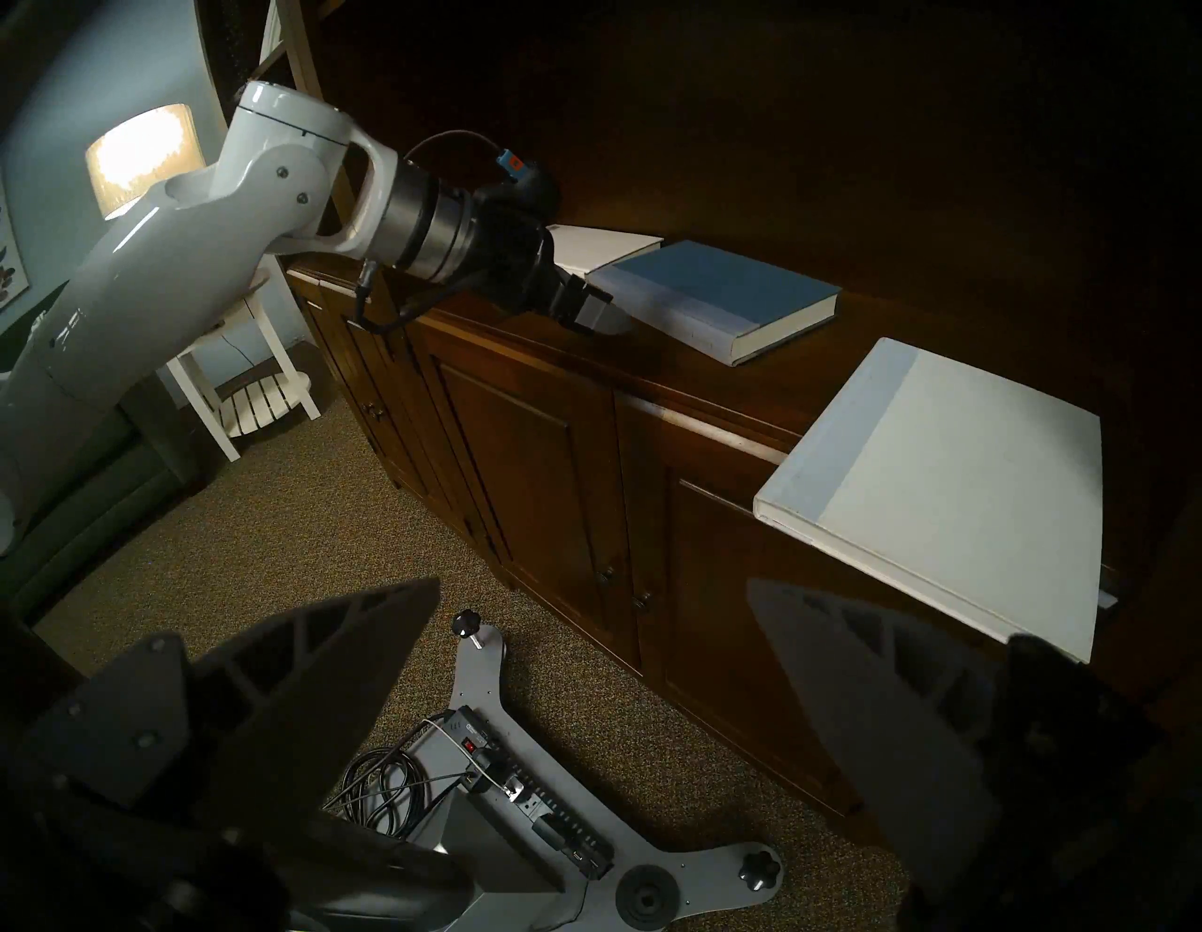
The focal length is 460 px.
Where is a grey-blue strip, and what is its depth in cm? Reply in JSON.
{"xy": [832, 445], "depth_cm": 29.4}
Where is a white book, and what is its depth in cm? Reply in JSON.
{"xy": [582, 247], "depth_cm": 62.8}
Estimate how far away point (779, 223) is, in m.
0.514
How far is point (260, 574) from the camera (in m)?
1.302
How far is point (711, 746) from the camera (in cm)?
83.9
